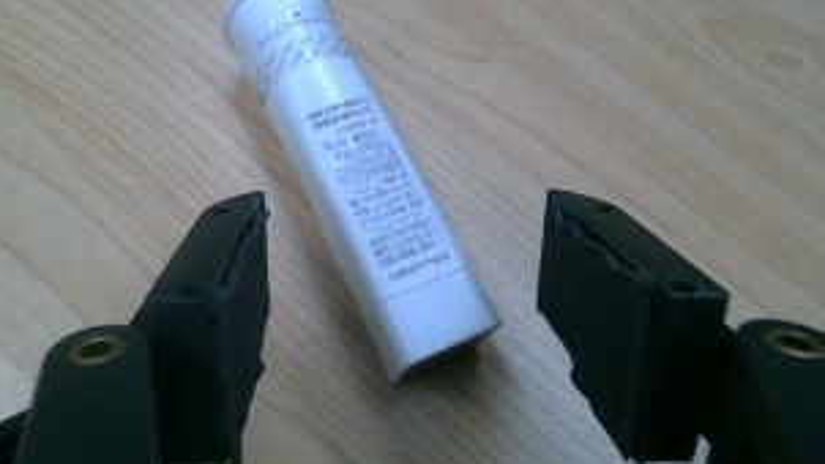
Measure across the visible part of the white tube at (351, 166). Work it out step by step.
True span ~ 2.1 cm
Opposite edges: (304, 190), (400, 143)
Span in pixels = sqrt((400 - 304)**2 + (190 - 143)**2) = 107 px
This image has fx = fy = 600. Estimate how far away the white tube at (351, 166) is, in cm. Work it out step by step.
Distance = focal length * true span / span in pixels = 600 * 2.1 / 107 = 11.8 cm
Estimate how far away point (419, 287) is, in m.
0.104
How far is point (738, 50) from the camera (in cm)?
16.2
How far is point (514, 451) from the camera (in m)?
0.110
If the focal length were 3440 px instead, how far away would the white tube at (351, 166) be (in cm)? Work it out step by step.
Distance = focal length * true span / span in pixels = 3440 * 2.1 / 107 = 67.5 cm
